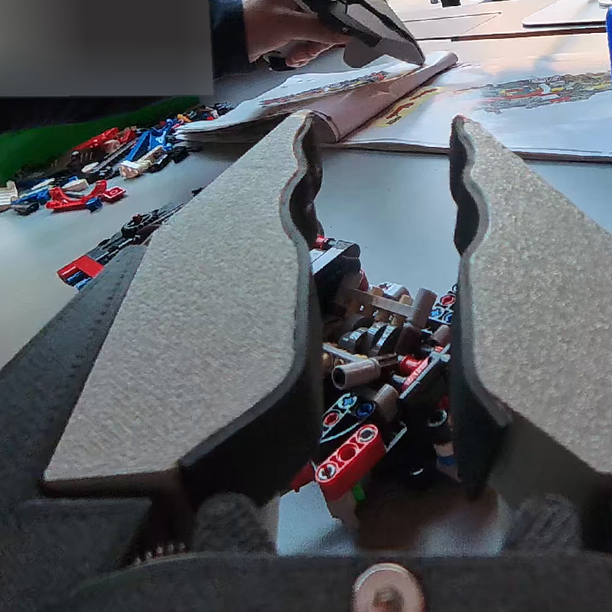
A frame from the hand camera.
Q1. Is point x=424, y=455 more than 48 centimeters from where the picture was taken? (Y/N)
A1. N

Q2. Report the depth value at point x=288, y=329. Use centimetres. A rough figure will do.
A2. around 8 centimeters

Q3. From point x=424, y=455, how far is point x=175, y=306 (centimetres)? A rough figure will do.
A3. around 14 centimeters

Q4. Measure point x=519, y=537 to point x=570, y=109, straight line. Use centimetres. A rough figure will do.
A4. around 41 centimeters

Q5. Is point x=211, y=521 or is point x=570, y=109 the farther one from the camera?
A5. point x=570, y=109

